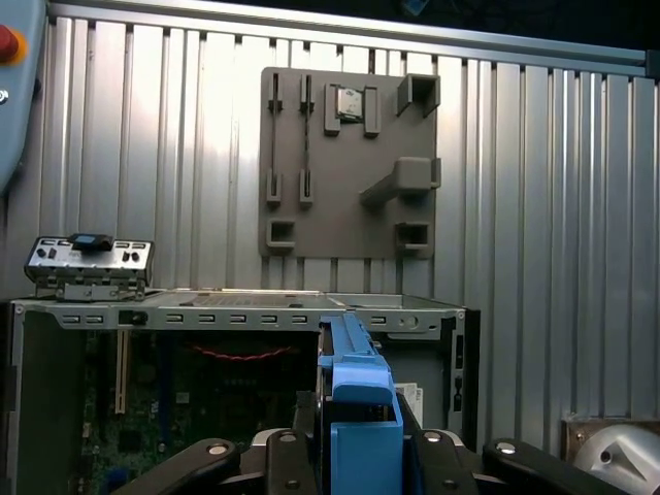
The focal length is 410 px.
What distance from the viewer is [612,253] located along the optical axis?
53.2 centimetres

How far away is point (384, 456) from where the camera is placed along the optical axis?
0.108 metres

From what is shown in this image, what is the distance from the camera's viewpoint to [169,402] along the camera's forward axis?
43.0cm

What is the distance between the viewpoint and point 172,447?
42.9 cm

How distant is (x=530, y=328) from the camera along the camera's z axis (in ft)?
1.684

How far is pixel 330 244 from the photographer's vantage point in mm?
472

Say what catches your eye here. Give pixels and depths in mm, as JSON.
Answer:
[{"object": "grey fixture plate", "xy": [351, 166], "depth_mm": 476}, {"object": "metal bracket", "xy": [88, 259], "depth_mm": 317}]

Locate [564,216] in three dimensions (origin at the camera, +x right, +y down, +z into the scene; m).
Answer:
(0.304, -0.048, 0.524)

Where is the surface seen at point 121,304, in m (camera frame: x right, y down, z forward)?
(-0.149, 0.037, 0.290)

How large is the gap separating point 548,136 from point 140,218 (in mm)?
511

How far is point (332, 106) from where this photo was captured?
1.529 feet

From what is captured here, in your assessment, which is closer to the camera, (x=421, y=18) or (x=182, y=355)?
(x=182, y=355)

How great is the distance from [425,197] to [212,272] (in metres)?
0.263

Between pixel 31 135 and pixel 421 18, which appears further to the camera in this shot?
pixel 421 18

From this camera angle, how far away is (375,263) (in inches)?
19.09

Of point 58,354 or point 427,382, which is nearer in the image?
point 427,382

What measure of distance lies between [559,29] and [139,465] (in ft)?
5.799

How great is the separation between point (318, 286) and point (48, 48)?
15.50 inches
